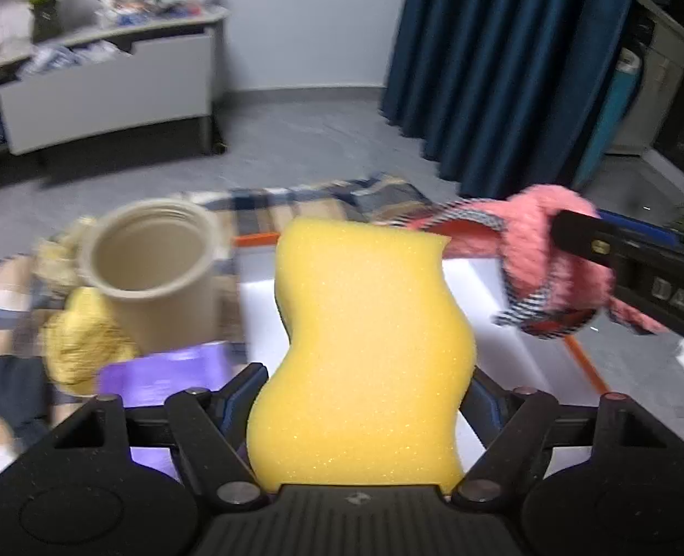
By my estimate, the yellow cloth at (84, 342) is 8.4 in from the camera.
From the camera's viewpoint, the farther of the plaid blanket at (276, 202) and the beige cup at (155, 265) is the plaid blanket.
The range from the camera to the wavy yellow sponge at (369, 331) is 4.4 in.
